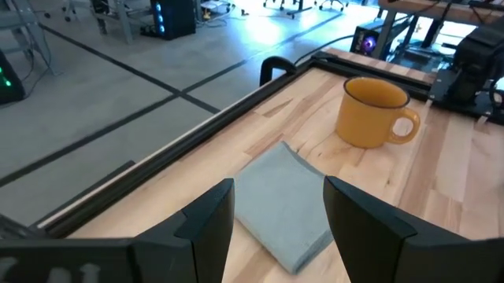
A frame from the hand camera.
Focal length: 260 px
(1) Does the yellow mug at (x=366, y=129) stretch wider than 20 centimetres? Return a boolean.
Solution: False
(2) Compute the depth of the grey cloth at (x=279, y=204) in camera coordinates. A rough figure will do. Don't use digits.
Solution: Thirty-five centimetres
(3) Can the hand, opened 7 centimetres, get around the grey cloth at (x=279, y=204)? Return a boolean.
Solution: False
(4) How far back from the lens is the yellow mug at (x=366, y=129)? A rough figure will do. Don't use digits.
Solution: Forty-five centimetres
